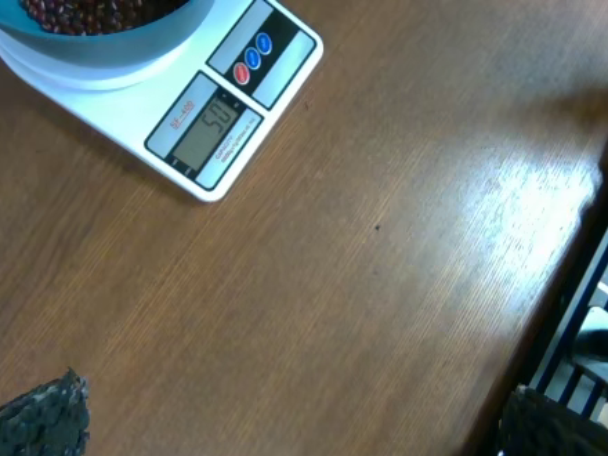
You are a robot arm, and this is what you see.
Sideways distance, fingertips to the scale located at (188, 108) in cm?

7.8cm left.

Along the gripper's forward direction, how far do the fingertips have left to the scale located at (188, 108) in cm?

25.0cm.

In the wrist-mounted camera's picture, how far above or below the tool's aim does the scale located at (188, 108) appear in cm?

2.3cm up.

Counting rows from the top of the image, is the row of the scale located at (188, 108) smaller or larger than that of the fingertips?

Smaller.

